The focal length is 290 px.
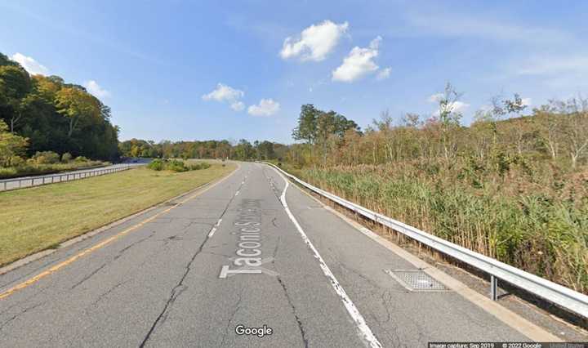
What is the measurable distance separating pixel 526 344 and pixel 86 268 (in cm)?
656

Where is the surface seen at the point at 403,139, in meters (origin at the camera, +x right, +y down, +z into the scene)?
(11.58, -3.69, 31.05)

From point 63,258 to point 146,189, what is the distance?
58.3 feet

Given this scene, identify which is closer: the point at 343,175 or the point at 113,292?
the point at 113,292

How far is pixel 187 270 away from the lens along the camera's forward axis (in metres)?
5.25

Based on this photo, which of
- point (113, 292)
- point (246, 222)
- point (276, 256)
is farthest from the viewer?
point (246, 222)

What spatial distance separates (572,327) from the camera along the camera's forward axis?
11.2ft

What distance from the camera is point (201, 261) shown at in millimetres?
5762

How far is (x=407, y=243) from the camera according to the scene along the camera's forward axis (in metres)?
7.66

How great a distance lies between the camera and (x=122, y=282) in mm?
4648

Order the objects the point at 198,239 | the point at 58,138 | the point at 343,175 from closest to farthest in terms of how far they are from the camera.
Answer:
1. the point at 198,239
2. the point at 343,175
3. the point at 58,138

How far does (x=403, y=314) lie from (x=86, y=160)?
80209mm

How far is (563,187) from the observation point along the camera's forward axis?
20.4 feet

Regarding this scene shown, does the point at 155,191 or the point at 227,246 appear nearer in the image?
the point at 227,246

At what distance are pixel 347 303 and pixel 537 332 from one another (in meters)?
2.14

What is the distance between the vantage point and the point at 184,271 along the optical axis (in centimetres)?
520

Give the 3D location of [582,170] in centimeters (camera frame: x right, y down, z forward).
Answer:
(749, -10, 758)

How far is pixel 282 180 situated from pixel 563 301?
30.8 meters

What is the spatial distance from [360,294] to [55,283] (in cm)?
473

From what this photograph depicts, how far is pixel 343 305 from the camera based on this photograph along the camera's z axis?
397 centimetres

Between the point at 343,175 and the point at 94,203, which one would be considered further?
the point at 343,175

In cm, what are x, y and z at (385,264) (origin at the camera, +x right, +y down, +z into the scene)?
(182, 180, 584)

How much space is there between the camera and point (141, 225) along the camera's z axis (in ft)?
30.0
